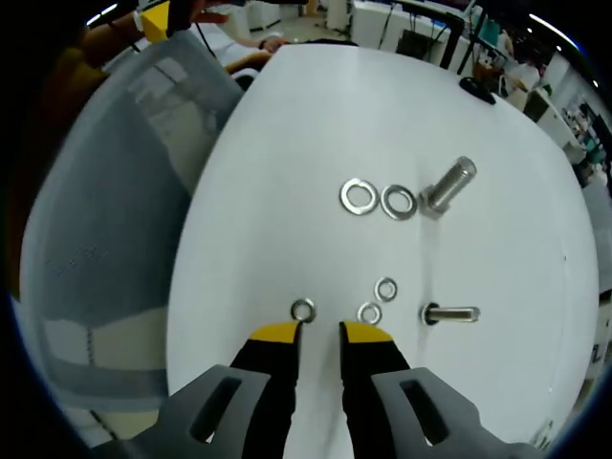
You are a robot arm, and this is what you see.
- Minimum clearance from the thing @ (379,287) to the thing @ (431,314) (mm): 26
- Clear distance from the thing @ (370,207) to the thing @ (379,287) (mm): 55
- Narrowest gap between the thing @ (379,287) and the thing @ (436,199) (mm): 67
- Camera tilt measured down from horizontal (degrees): 69
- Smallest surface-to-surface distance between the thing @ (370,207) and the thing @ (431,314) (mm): 92
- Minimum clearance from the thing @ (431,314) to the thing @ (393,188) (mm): 75
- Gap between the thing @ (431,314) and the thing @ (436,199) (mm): 75
